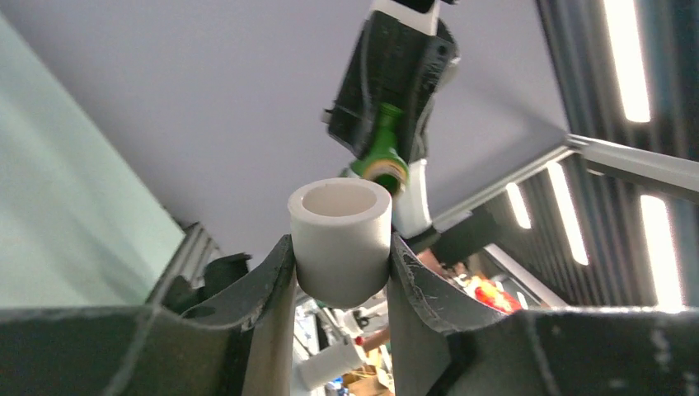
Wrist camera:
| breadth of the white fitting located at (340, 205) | 3 cm. |
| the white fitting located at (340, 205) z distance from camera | 12 cm. |
